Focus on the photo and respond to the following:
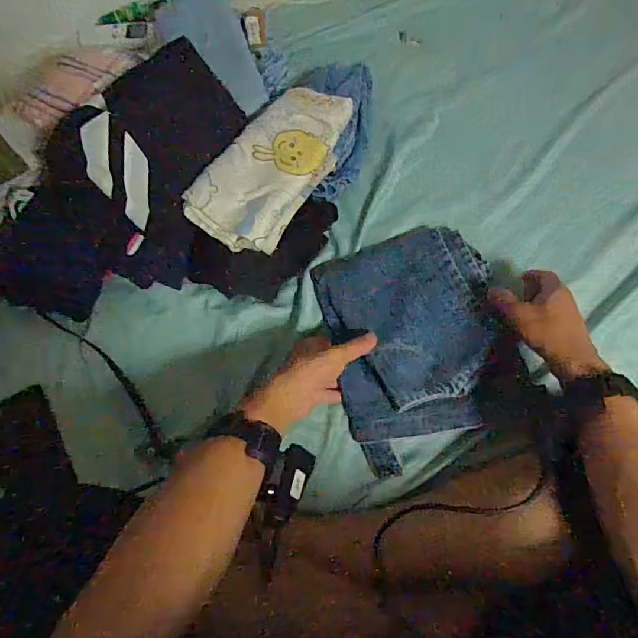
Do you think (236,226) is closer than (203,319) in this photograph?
Yes

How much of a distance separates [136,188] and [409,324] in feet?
1.136

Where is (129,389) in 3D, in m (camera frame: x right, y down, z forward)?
(-0.231, 0.086, 0.565)

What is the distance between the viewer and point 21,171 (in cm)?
56.9

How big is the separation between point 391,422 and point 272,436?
171 millimetres

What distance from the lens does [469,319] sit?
1.763 feet

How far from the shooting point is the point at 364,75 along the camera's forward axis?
634 mm

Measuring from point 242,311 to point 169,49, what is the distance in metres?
0.315

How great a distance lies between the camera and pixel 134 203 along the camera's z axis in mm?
496

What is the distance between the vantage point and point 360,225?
24.31 inches

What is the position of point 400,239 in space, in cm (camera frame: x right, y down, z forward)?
(10.8, -10.5, 60.0)

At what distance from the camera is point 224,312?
598 mm

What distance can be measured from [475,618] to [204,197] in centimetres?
48.2

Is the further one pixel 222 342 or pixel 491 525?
pixel 222 342

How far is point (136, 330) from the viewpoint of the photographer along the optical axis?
588 mm

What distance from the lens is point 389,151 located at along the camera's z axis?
25.32 inches

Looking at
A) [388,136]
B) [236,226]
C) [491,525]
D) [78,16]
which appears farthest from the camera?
[78,16]

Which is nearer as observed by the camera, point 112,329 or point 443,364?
point 443,364

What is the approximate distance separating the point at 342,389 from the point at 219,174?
0.946 feet

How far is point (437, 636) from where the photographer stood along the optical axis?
384 millimetres

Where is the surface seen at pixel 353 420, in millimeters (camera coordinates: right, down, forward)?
(41, 120, 543)

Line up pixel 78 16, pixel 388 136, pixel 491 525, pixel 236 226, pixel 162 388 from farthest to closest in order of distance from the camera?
pixel 78 16 → pixel 388 136 → pixel 162 388 → pixel 236 226 → pixel 491 525

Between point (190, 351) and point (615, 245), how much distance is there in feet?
1.914
